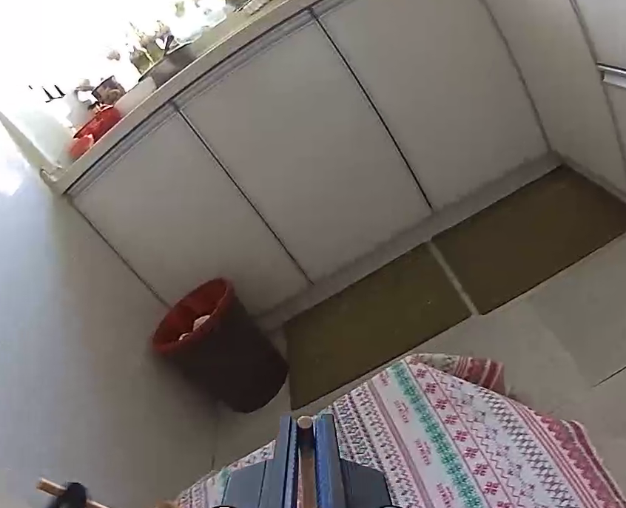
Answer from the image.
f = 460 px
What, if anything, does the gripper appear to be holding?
The gripper appears to be holding a thin, light brown rod resembling a wooden stick between its jaws.
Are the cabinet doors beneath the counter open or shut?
They are shut.
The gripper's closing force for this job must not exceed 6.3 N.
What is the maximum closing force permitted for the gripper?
6.3 N
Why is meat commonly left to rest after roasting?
Resting allows the juices to redistribute, so that the meat loses less moisture when it is carved.
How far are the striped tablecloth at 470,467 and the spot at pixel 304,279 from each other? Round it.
Approx. 0.91 m.
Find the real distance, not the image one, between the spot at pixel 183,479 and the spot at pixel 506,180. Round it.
Approx. 1.16 m.
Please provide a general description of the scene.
The photo shows a tilted view of a kitchen with pale cabinets beneath a counter that holds various items. A dark bin with a reddish rim and flat greenish-brown mats are on the floor. A patterned cloth with red, green and white bands lies in the foreground, near the gripper.
